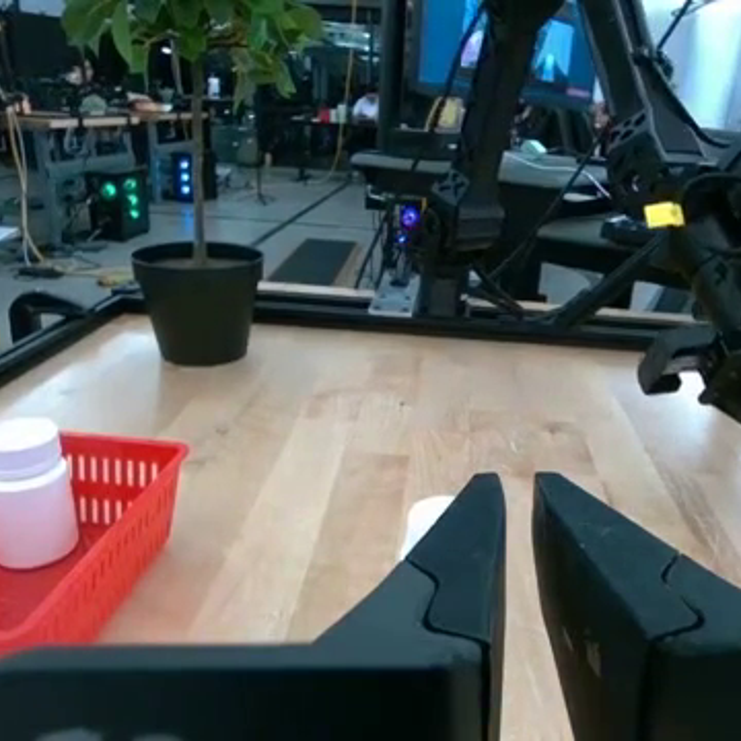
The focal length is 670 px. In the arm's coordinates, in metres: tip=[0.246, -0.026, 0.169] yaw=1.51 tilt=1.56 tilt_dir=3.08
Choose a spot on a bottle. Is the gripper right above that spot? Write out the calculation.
Bottle: at (29, 515)
Where the gripper would land: below the picture
Error right in the picture ≈ -0.207 m
Error up in the picture ≈ 0.185 m
Picture right, in the arm's axes = (cos(yaw), sin(yaw)) = (cos(1.51), sin(1.51)) = (0.061, 0.998)
Picture up, in the arm's axes = (-sin(yaw), cos(yaw)) = (-0.998, 0.061)
Move = error right × picture right + error up × picture up = -0.207 × (0.061, 0.998) + 0.185 × (-0.998, 0.061) = (-0.197, -0.195) m
Target = tip + move = (0.246, -0.026) + (-0.197, -0.195) = (0.049, -0.221) m
Distance to move = √((-0.197)² + (-0.195)²) = 0.277 m
Lined up (within 0.02 m)? 0.277 ≥ 0.02, so no
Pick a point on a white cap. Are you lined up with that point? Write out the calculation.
White cap: at (21, 441)
Where the gripper would land: below the picture
Error right in the picture ≈ -0.208 m
Error up in the picture ≈ 0.189 m
Picture right, in the arm's axes = (cos(yaw), sin(yaw)) = (cos(1.51), sin(1.51)) = (0.061, 0.998)
Picture up, in the arm's axes = (-sin(yaw), cos(yaw)) = (-0.998, 0.061)
Move = error right × picture right + error up × picture up = -0.208 × (0.061, 0.998) + 0.189 × (-0.998, 0.061) = (-0.201, -0.196) m
Target = tip + move = (0.246, -0.026) + (-0.201, -0.196) = (0.045, -0.222) m
Distance to move = √((-0.201)² + (-0.196)²) = 0.281 m
Lined up (within 0.02 m)? 0.281 ≥ 0.02, so no
